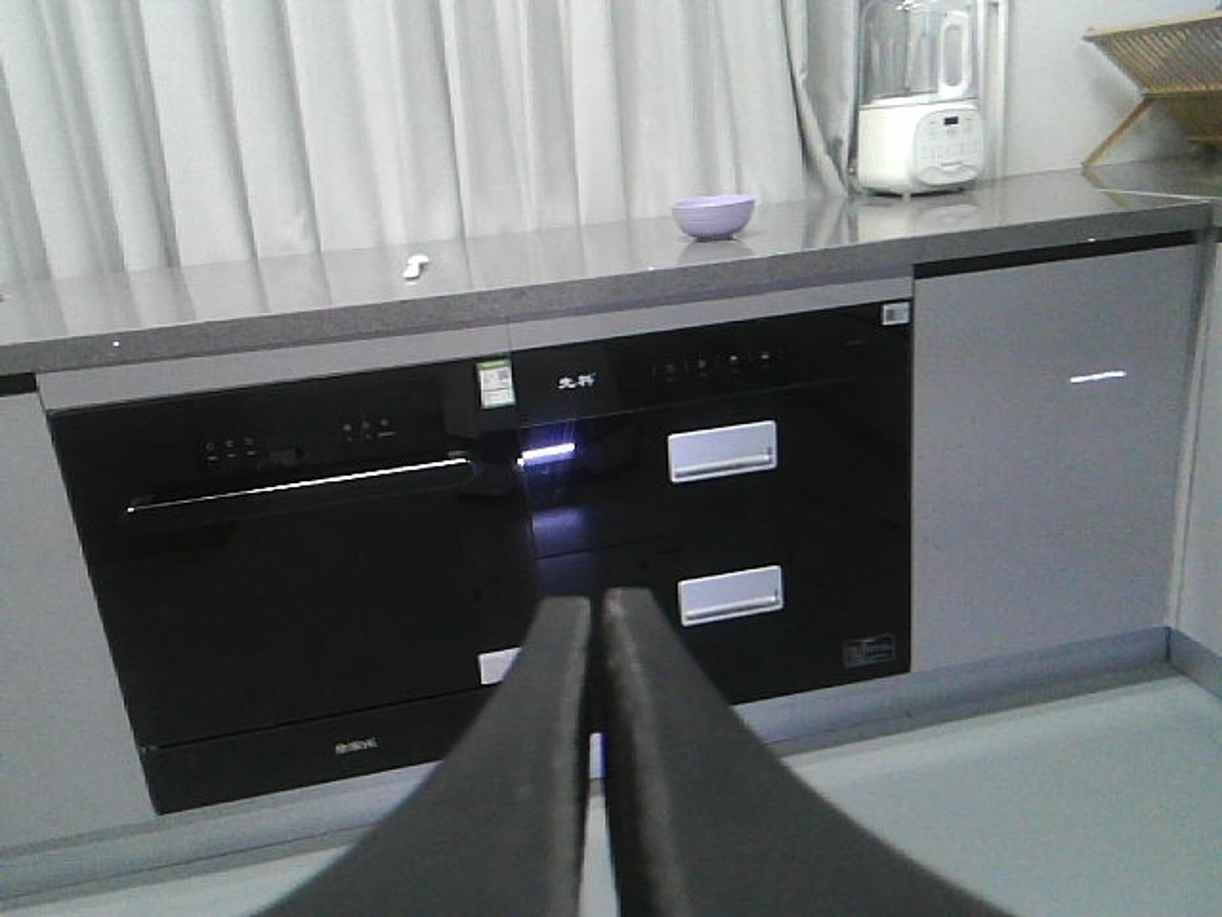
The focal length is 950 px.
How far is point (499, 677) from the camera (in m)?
1.42
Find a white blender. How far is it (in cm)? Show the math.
Position in the image: (919, 94)
Edges: (860, 97), (978, 97)
Size in the image = 978 - 860 = 118 px
True size ≈ 22.9 cm
Distance = focal length × true size / size in the image = 950 × 22.9 / 118 = 184.4 cm
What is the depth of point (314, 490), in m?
1.26
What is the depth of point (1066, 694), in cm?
162.9
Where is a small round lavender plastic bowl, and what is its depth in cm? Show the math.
Position in the image: (707, 218)
Edges: (674, 217), (749, 217)
Size in the image = 749 - 674 = 75 px
True size ≈ 11.3 cm
Distance = focal length × true size / size in the image = 950 × 11.3 / 75 = 143.1 cm
